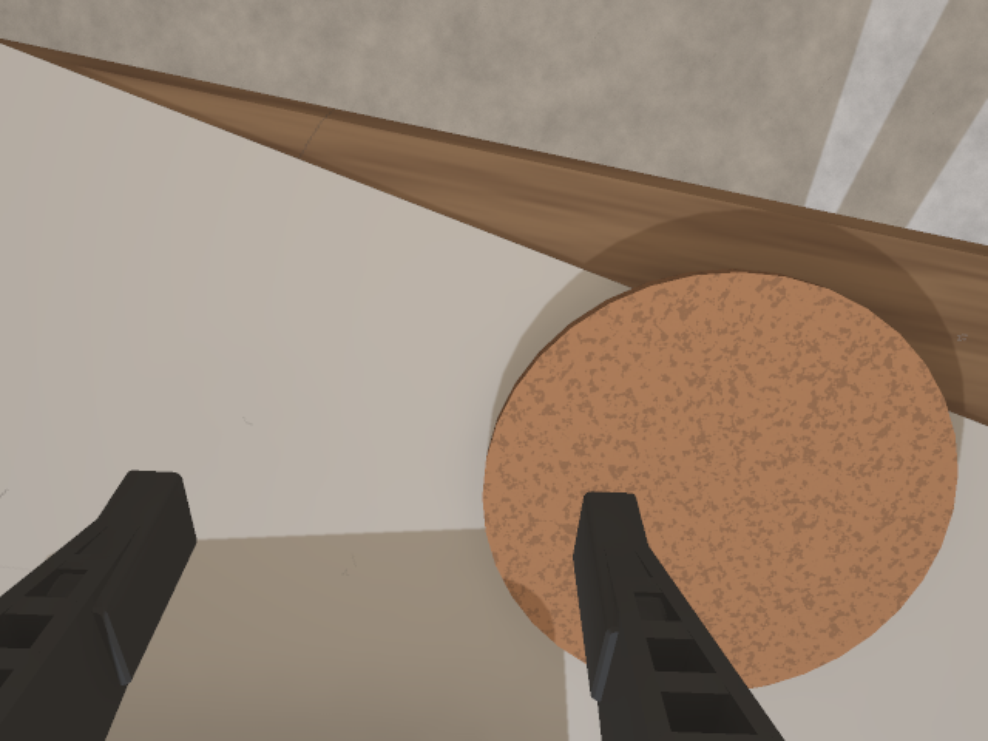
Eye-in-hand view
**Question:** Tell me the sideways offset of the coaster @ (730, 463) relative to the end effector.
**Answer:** 0.07 m to the right

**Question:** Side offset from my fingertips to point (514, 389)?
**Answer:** 0.02 m to the right

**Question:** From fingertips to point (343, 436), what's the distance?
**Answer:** 0.04 m

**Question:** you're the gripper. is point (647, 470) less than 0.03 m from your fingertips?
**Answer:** no

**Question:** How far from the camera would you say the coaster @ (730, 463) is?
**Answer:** 0.14 m

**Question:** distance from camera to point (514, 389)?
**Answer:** 0.14 m

